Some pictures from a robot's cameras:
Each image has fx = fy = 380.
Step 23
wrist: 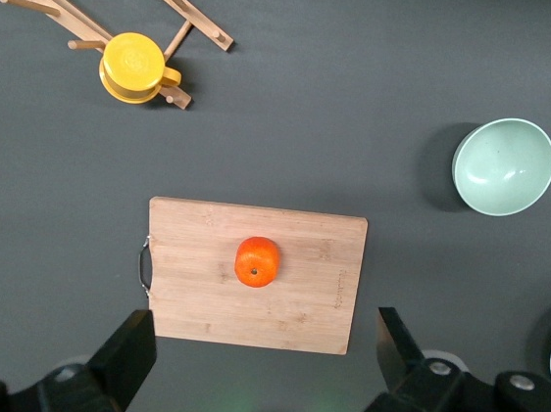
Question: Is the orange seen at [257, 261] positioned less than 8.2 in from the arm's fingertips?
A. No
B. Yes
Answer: A

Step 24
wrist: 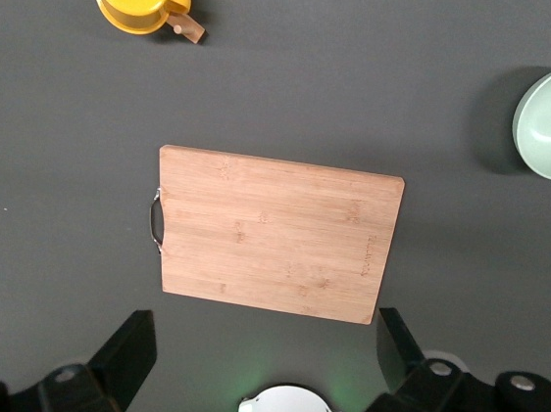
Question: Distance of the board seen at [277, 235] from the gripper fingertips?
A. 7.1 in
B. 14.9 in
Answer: B

